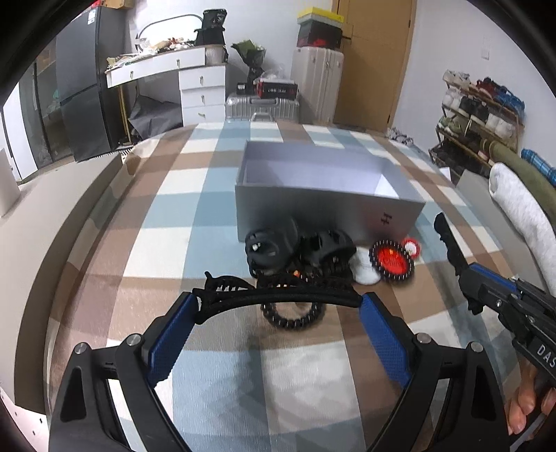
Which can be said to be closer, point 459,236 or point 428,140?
point 459,236

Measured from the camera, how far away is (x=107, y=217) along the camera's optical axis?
0.682 feet

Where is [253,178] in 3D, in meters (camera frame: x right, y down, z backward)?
(-0.030, -0.070, -0.248)

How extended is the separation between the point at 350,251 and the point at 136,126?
6.007ft

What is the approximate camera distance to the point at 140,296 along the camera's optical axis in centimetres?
15.0

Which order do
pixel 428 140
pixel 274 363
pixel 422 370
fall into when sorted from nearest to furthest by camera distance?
1. pixel 422 370
2. pixel 274 363
3. pixel 428 140

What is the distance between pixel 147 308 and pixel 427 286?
0.27 meters

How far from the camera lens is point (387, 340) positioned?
0.242 feet

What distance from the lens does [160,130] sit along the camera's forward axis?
1.34m

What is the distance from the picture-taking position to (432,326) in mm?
151

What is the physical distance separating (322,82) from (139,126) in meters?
1.42

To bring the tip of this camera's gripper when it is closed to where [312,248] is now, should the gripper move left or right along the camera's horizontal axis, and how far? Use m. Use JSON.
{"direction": "right", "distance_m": 0.029}

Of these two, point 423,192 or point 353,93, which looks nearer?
point 423,192

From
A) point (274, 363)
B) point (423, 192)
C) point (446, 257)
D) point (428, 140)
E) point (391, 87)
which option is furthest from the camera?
point (391, 87)

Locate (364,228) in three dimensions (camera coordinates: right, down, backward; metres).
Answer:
(0.083, -0.009, -0.194)

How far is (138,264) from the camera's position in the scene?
0.559 ft

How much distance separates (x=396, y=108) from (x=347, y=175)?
2357 mm

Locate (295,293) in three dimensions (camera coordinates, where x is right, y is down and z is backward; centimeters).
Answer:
(0.9, 2.9, -10.8)

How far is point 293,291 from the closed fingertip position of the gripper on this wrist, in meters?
0.02

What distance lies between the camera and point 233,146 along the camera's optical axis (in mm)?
354

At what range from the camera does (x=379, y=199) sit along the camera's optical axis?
0.17 metres

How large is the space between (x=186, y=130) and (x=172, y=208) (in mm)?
283

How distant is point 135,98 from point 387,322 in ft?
7.48

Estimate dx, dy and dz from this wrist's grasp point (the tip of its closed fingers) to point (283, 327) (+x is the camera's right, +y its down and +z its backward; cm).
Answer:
(0.4, 2.9, -1.3)

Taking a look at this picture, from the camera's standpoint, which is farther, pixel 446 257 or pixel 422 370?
pixel 446 257

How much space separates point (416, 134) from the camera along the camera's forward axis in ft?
5.23

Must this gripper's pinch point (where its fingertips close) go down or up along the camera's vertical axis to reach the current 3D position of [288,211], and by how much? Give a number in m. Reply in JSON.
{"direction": "up", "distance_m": 0.056}
